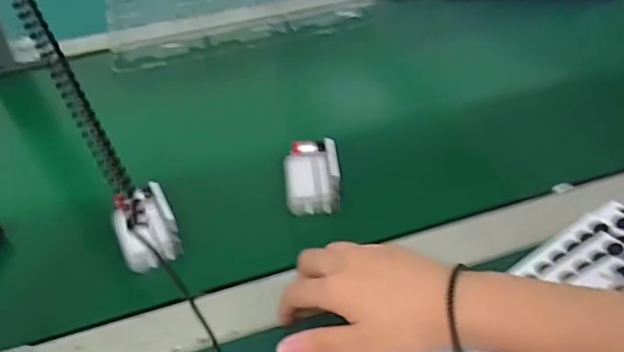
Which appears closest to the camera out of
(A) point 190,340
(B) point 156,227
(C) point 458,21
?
(A) point 190,340

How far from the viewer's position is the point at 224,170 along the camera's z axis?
0.660 m

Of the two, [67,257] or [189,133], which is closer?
[189,133]

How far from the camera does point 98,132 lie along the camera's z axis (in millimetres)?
211

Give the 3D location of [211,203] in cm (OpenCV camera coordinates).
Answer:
(-11.9, 3.2, 65.3)

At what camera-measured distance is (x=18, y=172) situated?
722 millimetres

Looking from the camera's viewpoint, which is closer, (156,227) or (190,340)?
(190,340)

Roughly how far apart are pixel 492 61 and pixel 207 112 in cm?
36.6

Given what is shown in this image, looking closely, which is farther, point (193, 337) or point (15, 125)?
point (15, 125)

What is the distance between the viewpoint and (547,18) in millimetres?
735

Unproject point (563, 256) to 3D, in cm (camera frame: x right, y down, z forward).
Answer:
(19.0, 6.1, 41.7)

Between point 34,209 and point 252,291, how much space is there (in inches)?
18.68

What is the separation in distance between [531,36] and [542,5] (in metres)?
0.058

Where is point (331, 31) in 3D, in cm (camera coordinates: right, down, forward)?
(2.6, -18.8, 71.5)

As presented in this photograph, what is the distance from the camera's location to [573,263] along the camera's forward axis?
1.338 feet

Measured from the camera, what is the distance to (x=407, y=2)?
74.5 cm

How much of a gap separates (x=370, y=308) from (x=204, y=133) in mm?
394

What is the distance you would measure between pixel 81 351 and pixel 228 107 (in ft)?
1.164

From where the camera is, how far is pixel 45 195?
751mm

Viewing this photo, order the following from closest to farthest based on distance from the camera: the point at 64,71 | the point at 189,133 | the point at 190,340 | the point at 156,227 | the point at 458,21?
the point at 64,71, the point at 190,340, the point at 156,227, the point at 189,133, the point at 458,21

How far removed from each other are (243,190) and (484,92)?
0.323 m

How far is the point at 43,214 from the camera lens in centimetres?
74.8

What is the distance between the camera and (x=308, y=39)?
708 millimetres
